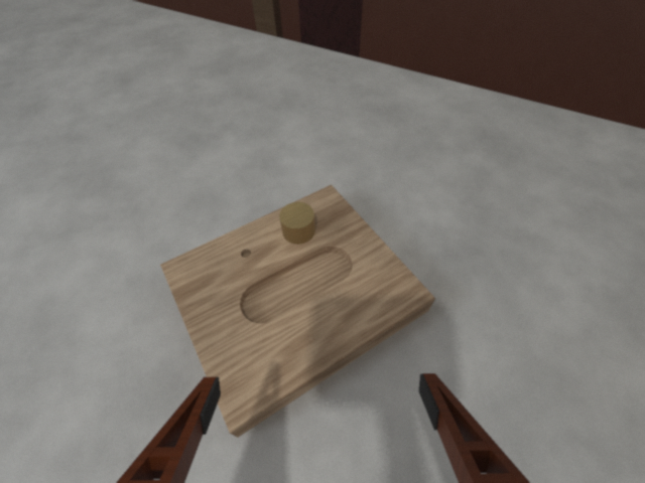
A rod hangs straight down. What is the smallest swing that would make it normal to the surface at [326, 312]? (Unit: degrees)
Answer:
roughly 0 degrees
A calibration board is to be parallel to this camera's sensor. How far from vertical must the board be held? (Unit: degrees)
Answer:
roughly 54 degrees
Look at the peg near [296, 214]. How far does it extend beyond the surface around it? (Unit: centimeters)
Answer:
roughly 2 cm
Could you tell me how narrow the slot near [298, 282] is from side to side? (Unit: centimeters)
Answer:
roughly 3 cm
